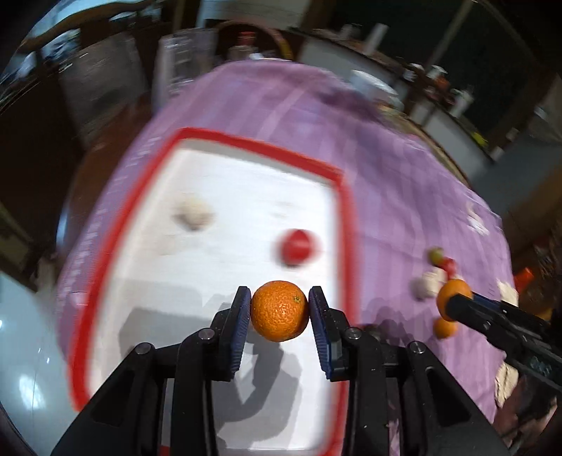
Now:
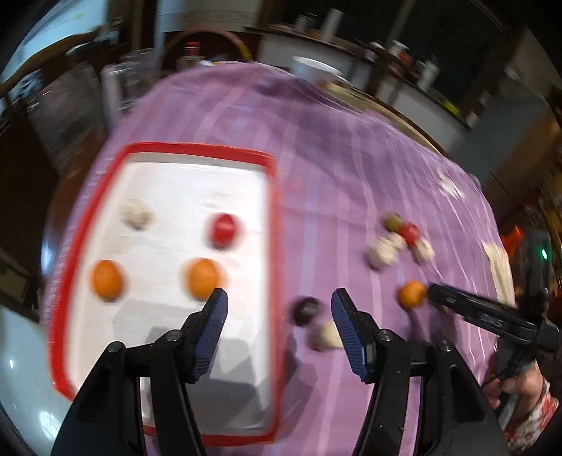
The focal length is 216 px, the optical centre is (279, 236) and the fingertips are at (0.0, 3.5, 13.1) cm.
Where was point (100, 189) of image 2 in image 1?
[147, 174]
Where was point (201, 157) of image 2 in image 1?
[266, 158]
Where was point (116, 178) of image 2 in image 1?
[165, 164]
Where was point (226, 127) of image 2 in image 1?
[290, 129]
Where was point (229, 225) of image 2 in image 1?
[305, 243]
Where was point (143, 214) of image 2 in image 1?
[202, 214]
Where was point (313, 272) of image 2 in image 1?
[372, 299]
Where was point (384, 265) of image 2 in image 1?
[428, 297]
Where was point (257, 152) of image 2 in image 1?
[328, 166]
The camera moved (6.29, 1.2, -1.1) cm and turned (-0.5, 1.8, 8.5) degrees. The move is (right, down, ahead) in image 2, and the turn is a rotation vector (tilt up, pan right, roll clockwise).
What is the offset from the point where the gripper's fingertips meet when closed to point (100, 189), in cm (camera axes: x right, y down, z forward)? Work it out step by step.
In image 1: (147, 174)
Lens distortion: too large to triangulate
Depth by eye ≈ 17.7 cm
Right of the camera ≈ -20.2 cm
Down from the camera ≈ -5.2 cm
From the fingertips = (right, down, depth) - fingertips = (-20.2, -5.2, 17.7) - (0.0, 3.5, 13.1) = (-20.2, -8.7, 4.6) cm
Is that point where the fingertips would close? no
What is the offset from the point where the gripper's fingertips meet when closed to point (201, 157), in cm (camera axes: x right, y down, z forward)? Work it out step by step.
In image 1: (266, 158)
Lens distortion: too large to triangulate
Depth by eye ≈ 24.9 cm
Right of the camera ≈ -10.0 cm
Down from the camera ≈ -10.0 cm
From the fingertips = (right, down, depth) - fingertips = (-10.0, -10.0, 24.9) - (0.0, 3.5, 13.1) = (-10.0, -13.5, 11.8) cm
Is that point where the fingertips would close? no
